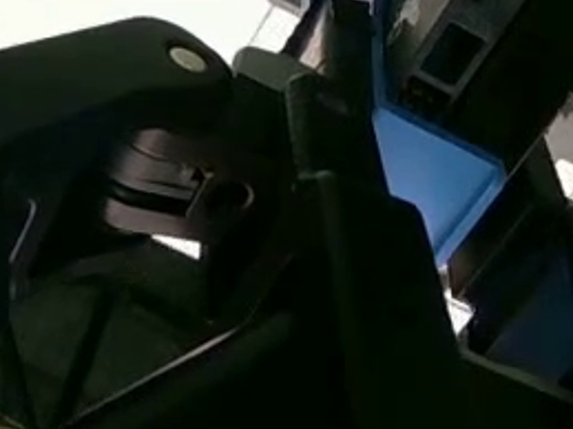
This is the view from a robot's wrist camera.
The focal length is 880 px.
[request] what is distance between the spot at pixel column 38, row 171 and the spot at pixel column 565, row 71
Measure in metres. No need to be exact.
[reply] It's about 0.07 m.
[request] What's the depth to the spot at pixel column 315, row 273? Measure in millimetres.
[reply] Estimated at 85 mm.
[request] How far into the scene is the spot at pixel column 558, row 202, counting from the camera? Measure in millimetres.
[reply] Estimated at 128 mm.
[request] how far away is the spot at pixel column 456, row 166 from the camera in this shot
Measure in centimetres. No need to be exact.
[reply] Somewhere near 12 cm.
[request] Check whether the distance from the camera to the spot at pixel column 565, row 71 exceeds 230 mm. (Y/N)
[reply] N
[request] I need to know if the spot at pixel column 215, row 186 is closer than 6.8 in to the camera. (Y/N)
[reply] Y
